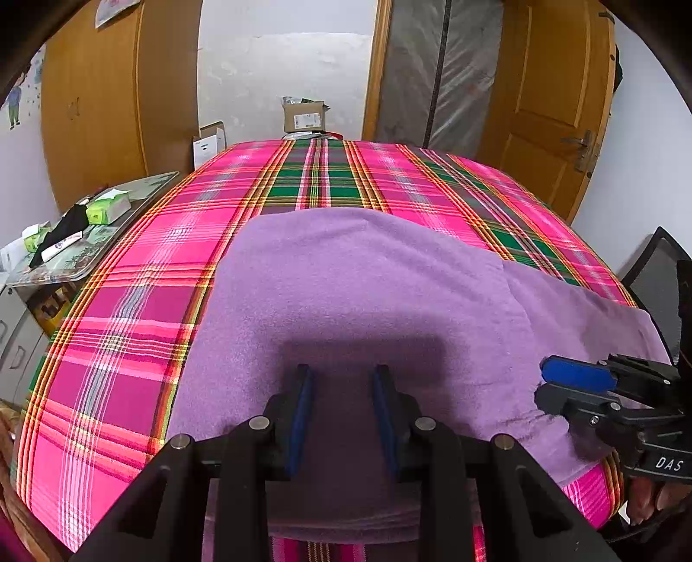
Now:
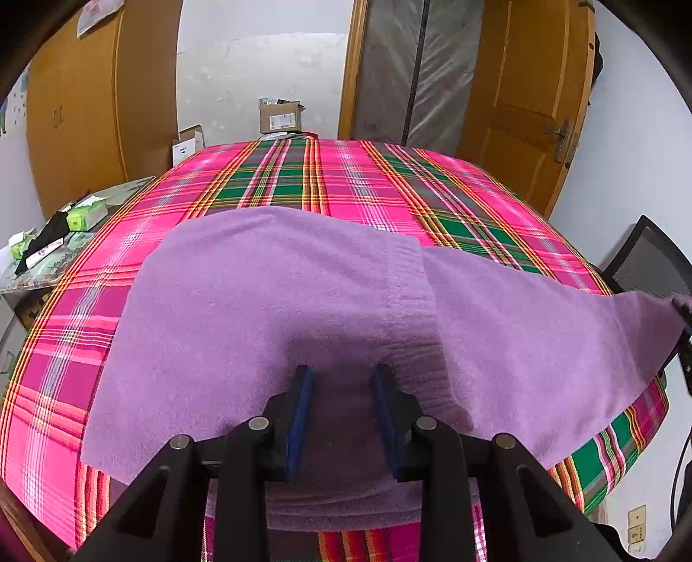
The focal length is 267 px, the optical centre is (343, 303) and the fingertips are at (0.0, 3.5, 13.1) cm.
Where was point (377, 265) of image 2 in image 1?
[478, 281]
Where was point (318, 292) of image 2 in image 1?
[437, 305]
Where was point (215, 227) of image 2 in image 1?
[305, 227]
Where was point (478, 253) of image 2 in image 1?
[530, 265]
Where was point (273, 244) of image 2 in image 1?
[379, 253]
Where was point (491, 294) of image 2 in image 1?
[551, 308]
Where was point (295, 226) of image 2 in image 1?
[395, 235]
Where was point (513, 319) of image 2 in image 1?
[569, 331]
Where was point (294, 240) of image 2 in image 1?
[400, 250]
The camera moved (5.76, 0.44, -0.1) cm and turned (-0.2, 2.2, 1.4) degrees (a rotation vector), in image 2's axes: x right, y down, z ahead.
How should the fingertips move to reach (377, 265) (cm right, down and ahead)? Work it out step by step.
Match in image 1: (478, 281)
Lens distortion: too large to triangulate
Depth ≈ 16.3 cm
Right of the camera = (x − centre x) × depth ÷ focal length = (377 − 343) × 16.3 ÷ 267 = 2.1 cm
Down from the camera = (y − centre y) × depth ÷ focal length = (265 − 303) × 16.3 ÷ 267 = -2.3 cm
Offset = (right, down, depth) − fingertips = (2.1, -2.3, 16.3) − (0.0, 3.5, 13.1) = (2.1, -5.8, 3.2) cm
Between the fingers? no
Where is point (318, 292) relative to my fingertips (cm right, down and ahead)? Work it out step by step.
Match in image 1: (437, 305)
Lens distortion: small
Without the rotation = (437, 305) rotated by (0.2, -2.2, -1.4) degrees = (426, 302)
Parallax in x = 426 − 318 = 108 px
Pixels from centre = 426 − 343 = 83 px
Depth = (focal length × move right − pixels from centre × move ahead) ÷ parallax = (267 × 5.76 − 83 × (-0.1)) ÷ 108 = (1537.92 − (-8.3)) ÷ 108 = 1546.22 ÷ 108 = 14.3 cm
Right of the camera = (x − centre x) × depth ÷ focal length = (318 − 343) × 14.3 ÷ 267 = -1.3 cm
Down from the camera = (y − centre y) × depth ÷ focal length = (292 − 303) × 14.3 ÷ 267 = -0.6 cm
Offset = (right, down, depth) − fingertips = (-1.3, -0.6, 14.3) − (0.0, 3.5, 13.1) = (-1.3, -4.1, 1.2) cm
Between the fingers? no
